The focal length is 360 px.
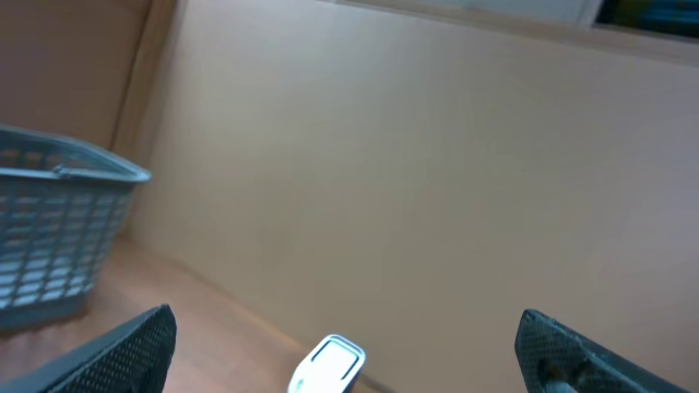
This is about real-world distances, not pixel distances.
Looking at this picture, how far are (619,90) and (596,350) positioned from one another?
0.661m

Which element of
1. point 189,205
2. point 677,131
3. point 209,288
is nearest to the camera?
point 677,131

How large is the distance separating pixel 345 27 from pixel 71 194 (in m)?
0.612

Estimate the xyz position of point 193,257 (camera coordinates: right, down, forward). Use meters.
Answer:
(-0.416, 0.169, 0.965)

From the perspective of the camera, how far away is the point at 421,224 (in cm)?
70.0

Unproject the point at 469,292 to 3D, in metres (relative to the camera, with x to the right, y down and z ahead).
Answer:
(0.229, 0.180, 0.658)

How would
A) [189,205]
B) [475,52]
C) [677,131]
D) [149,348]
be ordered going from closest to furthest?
[149,348] → [677,131] → [475,52] → [189,205]

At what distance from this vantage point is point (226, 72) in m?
0.926

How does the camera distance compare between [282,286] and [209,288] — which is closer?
[282,286]

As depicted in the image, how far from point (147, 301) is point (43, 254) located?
25.8 cm

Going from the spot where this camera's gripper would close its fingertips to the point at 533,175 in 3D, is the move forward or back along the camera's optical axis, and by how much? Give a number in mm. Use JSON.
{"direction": "forward", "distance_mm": 521}

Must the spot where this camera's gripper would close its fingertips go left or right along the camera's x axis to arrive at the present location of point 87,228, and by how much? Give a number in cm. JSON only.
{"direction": "left", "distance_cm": 43.8}

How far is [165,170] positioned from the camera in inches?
40.13

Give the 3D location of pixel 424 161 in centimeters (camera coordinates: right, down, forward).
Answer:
(15.4, -6.7, 69.9)

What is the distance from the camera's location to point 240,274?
89.4 centimetres

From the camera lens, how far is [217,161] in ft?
3.062

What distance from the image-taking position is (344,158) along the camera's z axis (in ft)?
2.543

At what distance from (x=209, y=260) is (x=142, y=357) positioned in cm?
92.8

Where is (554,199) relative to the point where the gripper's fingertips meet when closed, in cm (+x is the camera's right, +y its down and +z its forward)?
(35.5, -2.8, 50.6)

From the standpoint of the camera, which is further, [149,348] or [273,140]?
[273,140]

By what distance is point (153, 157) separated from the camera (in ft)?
3.413

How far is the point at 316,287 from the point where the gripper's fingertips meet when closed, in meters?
0.728

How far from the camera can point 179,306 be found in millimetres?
786

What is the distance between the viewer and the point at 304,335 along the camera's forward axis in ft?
2.660

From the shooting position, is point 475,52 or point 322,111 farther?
point 322,111

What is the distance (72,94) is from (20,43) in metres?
0.137

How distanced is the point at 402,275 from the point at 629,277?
1.221ft
